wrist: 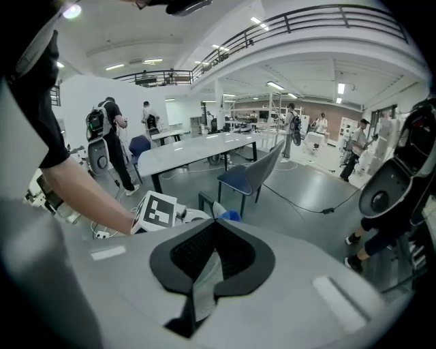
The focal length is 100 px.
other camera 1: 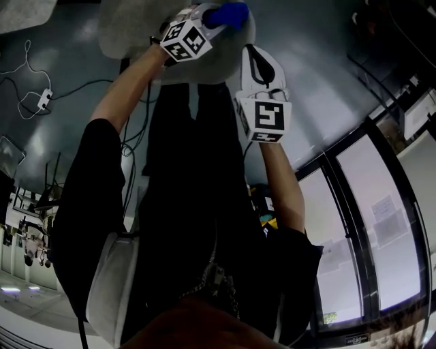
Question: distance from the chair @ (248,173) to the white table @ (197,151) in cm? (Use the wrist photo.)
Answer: 38.1 centimeters

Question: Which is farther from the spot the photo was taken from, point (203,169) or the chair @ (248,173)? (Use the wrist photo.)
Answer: Point (203,169)

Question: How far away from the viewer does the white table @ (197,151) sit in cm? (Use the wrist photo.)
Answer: 71.7 centimeters

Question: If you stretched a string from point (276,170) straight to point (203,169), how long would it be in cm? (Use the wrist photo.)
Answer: 138.4 centimeters

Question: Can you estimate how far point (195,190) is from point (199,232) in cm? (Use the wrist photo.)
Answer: 140.4 centimeters

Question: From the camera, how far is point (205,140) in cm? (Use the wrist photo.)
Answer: 101.8 centimeters

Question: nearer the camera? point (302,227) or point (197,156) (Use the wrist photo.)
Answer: Point (197,156)

